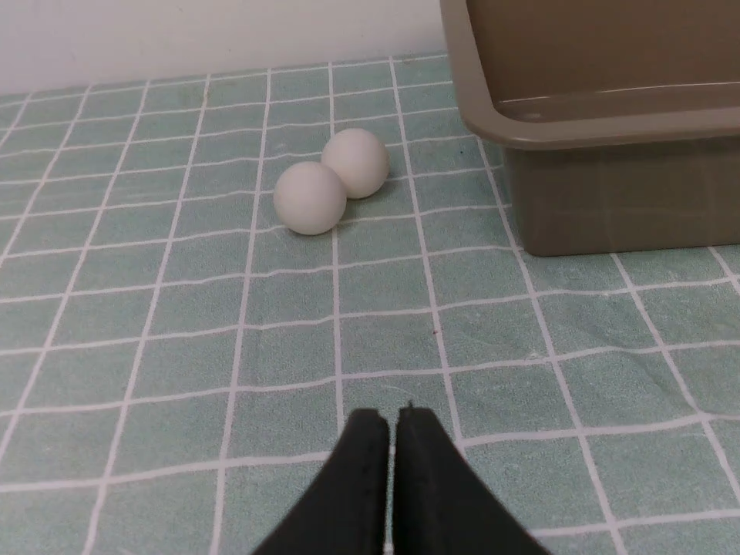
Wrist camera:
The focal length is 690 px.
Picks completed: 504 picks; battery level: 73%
How far from the spot at (564,530) is the bin at (650,127)? Round it. Answer in a sentence. My estimate is 6 inches.
Is the spot at (438,349) nearer to the point the photo was taken from than the spot at (564,530)? (Y/N) N.
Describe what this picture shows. Two pale round objects sit side by side on a green surface with a white grid pattern, near a brown open container, with dark gripper fingers at the bottom edge.
Give the depth of the bin at (650,127) relative to the camera. Round it. Tell me briefly. Maybe 11 inches.
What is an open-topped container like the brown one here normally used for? It is normally used for holding or storing things.
Quick one: depth of the spot at (312,36)? Round it. Tell me briefly. Depth: 22 inches.
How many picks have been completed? 504 picks
